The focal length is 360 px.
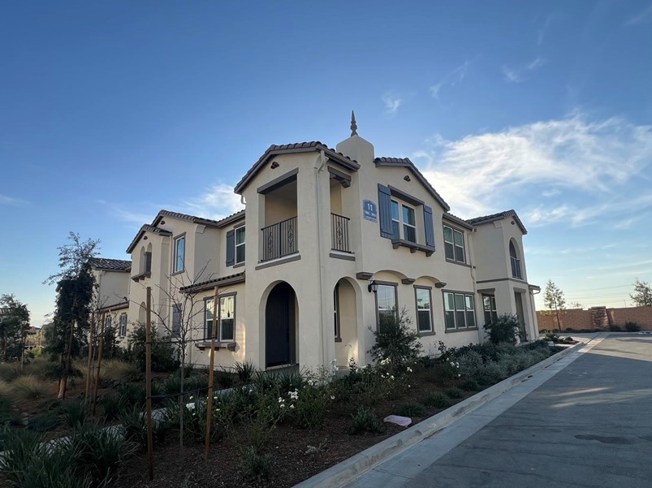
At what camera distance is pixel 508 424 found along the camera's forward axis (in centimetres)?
638

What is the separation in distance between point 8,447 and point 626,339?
31.6 m

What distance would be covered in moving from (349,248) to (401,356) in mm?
3889

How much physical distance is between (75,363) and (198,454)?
446 inches

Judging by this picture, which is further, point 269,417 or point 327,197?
point 327,197

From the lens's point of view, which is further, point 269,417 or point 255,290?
point 255,290

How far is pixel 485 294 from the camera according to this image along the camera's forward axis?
2018 cm

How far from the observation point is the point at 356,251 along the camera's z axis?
38.7ft

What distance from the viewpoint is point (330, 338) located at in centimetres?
1022

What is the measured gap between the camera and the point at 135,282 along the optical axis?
69.8 feet

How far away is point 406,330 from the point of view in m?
12.0

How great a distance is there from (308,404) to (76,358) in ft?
37.6

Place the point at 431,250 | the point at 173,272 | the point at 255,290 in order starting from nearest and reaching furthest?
the point at 255,290 → the point at 431,250 → the point at 173,272

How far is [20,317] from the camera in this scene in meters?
22.3

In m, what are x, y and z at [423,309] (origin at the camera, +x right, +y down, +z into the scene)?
(4.15, 2.78, 14.47)

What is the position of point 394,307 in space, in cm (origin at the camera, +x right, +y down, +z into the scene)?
(255, 234, 1271)

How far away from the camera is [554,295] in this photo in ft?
118

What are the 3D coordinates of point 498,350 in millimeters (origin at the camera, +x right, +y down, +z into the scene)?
(7621, 4688, 14704)

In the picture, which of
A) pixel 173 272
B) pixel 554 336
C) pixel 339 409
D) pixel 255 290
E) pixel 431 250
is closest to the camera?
pixel 339 409

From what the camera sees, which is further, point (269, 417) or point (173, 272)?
point (173, 272)

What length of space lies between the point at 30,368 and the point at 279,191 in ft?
44.7

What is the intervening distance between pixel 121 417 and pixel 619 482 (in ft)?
26.4

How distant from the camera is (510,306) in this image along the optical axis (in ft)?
61.9
